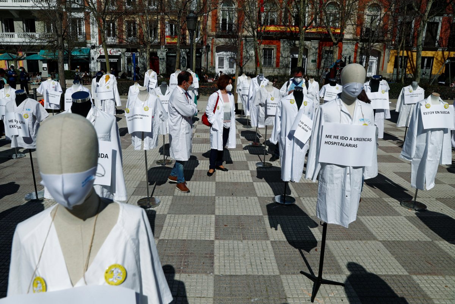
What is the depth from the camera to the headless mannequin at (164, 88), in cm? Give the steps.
Edges: (161, 81), (165, 94)
Actual size parallel to the image plane ≈ 37.1 cm
Size in the image = √((165 - 161)² + (94 - 81)²) = 14 px
Focal length ≈ 350 px
Distance = focal length × actual size / size in the image = 350 × 37.1 / 14 = 927.5 cm
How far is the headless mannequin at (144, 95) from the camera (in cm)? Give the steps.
Edges: (143, 86), (143, 101)
Actual size parallel to the image plane ≈ 28.3 cm
Size in the image = 101 - 86 = 15 px
Distance = focal length × actual size / size in the image = 350 × 28.3 / 15 = 660.3 cm
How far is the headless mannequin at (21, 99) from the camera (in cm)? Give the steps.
Edges: (18, 89), (18, 106)
Actual size parallel to the image plane ≈ 32.4 cm
Size in the image = 106 - 89 = 17 px
Distance = focal length × actual size / size in the image = 350 × 32.4 / 17 = 667.1 cm
